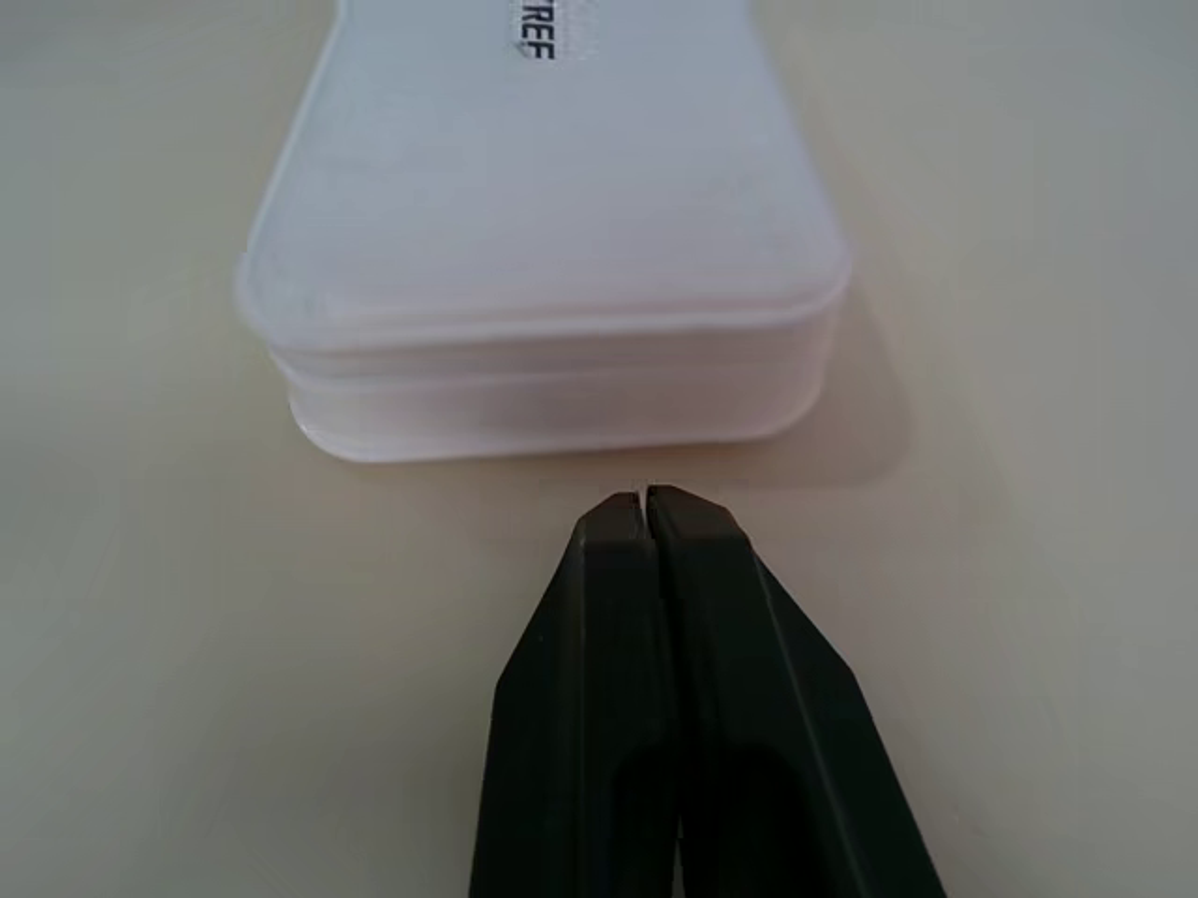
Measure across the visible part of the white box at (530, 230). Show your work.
Physical size ≈ 7.7 cm
Endpoints: (253, 230), (837, 230)
Apparent size = 837 − 253 = 584 px
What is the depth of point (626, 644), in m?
0.063
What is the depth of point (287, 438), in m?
0.114
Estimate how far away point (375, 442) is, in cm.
10.4
